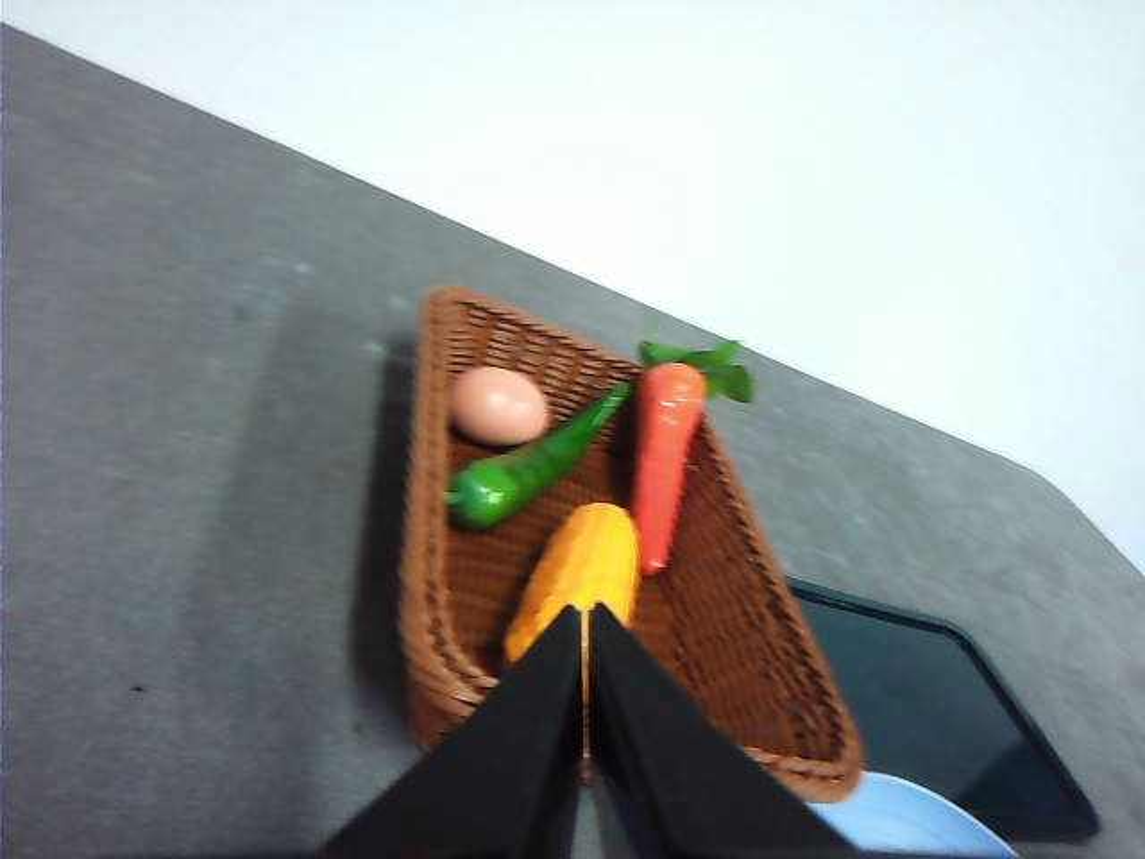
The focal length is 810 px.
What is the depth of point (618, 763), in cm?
9.0
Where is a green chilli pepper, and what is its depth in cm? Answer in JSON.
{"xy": [523, 469], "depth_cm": 41.1}
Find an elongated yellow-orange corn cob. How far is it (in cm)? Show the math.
Position in the image: (576, 580)
Edges: (532, 573), (631, 614)
Apparent span = √((631 - 532)² + (614 - 573)²) = 107 px
Actual span ≈ 4.7 cm
Distance from the camera = focal length · actual span / apparent span = 810 · 4.7 / 107 = 35.6 cm
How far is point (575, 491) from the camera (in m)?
0.483
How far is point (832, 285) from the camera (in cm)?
90.4
